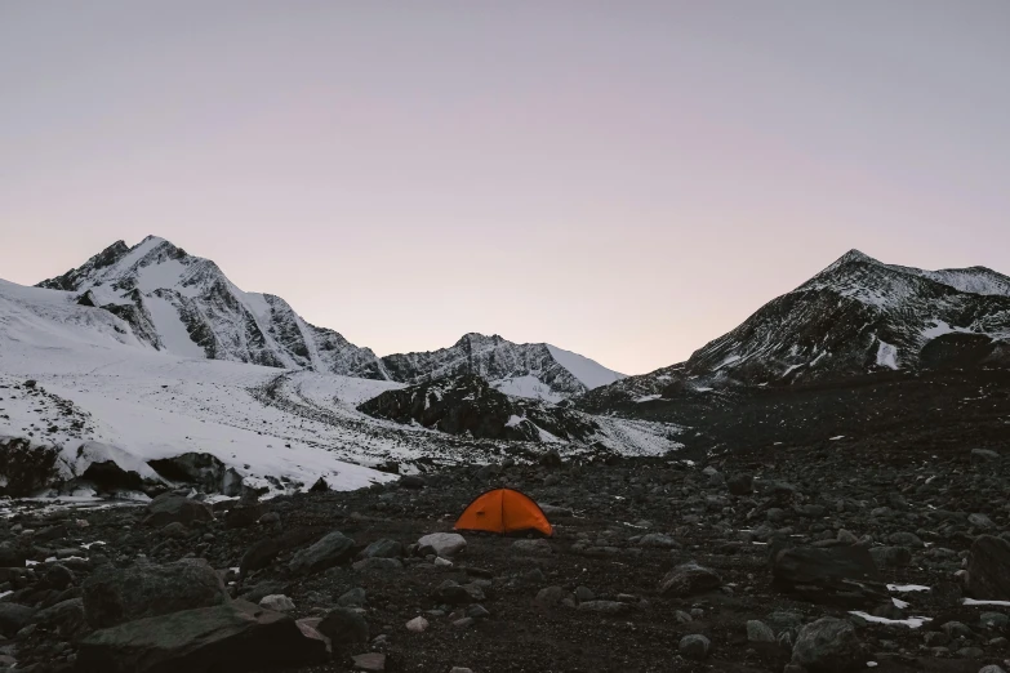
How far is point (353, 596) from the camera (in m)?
8.016
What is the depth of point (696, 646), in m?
6.625
